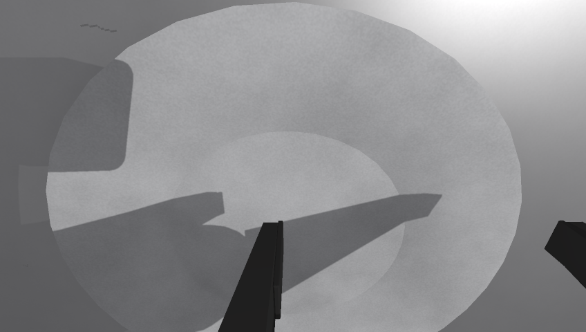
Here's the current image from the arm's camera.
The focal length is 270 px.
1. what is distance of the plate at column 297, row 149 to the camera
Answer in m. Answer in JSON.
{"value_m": 0.110}
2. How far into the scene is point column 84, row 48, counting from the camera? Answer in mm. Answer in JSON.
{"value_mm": 96}
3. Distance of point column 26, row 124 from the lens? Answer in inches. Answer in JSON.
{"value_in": 4.3}
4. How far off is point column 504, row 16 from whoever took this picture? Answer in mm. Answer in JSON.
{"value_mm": 93}
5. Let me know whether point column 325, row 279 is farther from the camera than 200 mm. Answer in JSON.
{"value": false}
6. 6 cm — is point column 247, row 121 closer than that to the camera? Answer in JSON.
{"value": false}
